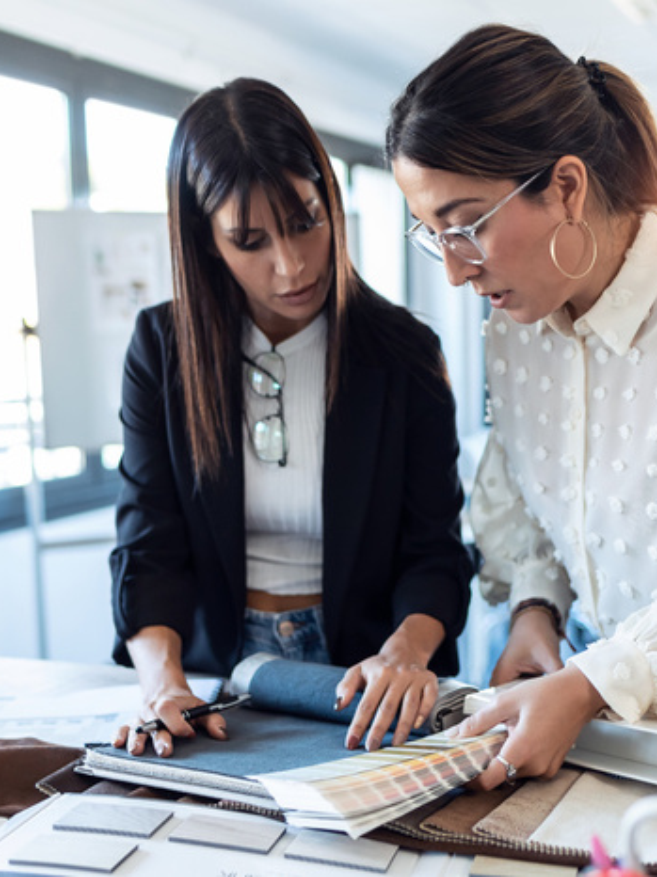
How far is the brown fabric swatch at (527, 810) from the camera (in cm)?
90.6
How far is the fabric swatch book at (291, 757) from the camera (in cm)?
97.7
